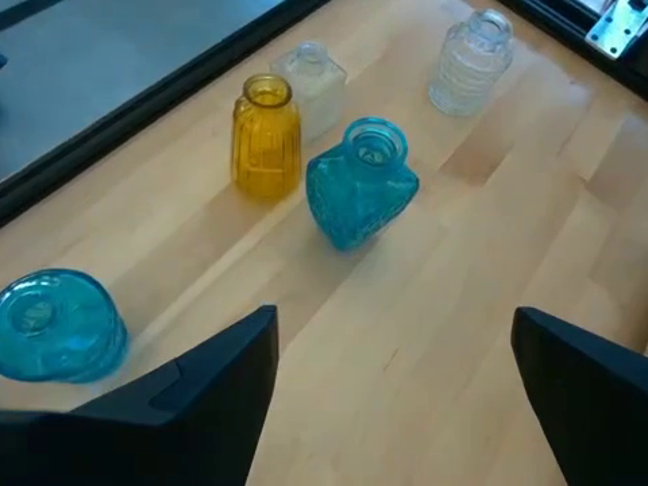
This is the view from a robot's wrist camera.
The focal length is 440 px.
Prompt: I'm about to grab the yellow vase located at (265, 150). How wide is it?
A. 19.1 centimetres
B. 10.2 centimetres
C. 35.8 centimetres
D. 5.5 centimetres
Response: D. 5.5 centimetres

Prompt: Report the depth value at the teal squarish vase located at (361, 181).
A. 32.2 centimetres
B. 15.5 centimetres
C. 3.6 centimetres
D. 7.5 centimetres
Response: A. 32.2 centimetres

